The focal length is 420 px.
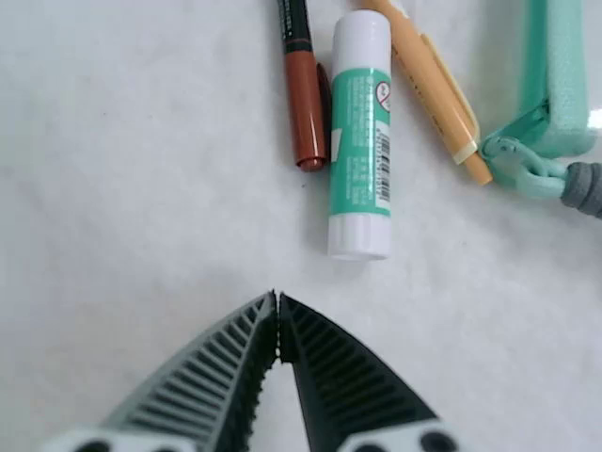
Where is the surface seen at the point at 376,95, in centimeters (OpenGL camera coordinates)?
(2.5, 4.5, -14.4)

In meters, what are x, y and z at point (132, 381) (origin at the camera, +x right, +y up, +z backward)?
(-0.057, -0.052, -0.144)

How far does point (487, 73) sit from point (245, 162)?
9.8 cm

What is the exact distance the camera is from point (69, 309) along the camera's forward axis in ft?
0.488

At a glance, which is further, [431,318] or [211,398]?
[431,318]

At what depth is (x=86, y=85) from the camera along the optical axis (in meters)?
0.165

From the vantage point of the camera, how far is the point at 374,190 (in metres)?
0.137

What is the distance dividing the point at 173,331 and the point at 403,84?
0.408ft

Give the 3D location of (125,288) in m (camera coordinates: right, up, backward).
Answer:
(-0.062, -0.022, -0.150)

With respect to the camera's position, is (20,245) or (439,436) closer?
(439,436)

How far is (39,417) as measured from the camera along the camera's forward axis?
0.142 metres

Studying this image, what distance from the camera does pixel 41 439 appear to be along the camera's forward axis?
5.53 inches

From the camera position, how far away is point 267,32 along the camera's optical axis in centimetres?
16.8

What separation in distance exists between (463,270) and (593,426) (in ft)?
0.212

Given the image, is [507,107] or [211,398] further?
[507,107]

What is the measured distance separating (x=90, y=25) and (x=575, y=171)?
0.185m

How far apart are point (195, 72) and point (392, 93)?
7.7 centimetres

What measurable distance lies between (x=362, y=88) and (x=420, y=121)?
3.0cm

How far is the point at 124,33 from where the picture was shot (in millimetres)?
169

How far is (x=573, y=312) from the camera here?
5.74 inches

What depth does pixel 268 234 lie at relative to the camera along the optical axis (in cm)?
15.2
